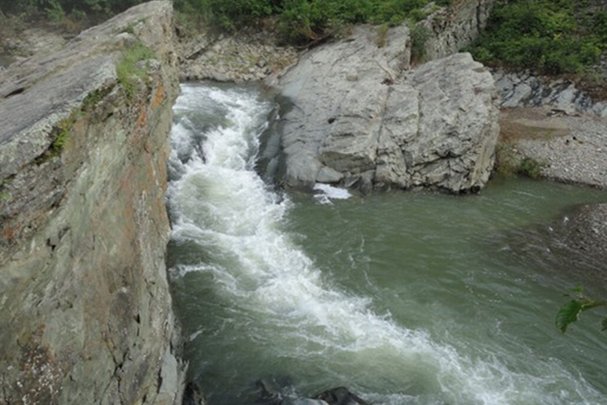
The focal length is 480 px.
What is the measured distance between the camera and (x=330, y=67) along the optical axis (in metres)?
20.0

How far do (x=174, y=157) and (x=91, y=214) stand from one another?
9.16 m

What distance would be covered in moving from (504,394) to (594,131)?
14.2m

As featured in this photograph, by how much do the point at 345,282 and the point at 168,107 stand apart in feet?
19.4

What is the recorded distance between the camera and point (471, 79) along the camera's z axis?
16.5m

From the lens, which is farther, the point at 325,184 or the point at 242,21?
the point at 242,21

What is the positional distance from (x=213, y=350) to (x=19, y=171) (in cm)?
508

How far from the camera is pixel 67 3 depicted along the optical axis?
2516 centimetres

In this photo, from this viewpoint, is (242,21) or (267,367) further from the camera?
(242,21)

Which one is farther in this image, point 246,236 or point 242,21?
point 242,21

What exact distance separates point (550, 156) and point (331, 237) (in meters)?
9.81

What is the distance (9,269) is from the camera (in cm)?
394

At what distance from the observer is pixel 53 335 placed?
445 centimetres

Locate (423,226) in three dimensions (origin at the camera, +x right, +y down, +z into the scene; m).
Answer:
(3.24, 0.65, 12.97)

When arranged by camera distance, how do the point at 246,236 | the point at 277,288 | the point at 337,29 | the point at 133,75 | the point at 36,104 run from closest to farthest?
the point at 36,104 → the point at 133,75 → the point at 277,288 → the point at 246,236 → the point at 337,29

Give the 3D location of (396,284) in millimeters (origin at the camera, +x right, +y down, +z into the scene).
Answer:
(2014, 1776, 10394)

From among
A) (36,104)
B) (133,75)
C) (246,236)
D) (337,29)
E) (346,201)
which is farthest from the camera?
(337,29)

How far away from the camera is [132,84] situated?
7036 millimetres

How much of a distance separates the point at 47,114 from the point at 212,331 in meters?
5.08

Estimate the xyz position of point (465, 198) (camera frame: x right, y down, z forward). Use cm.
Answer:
(496, -12, 1470)

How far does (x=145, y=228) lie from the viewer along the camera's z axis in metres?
7.52

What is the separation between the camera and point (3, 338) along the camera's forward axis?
3.89 meters

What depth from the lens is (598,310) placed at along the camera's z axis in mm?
10108
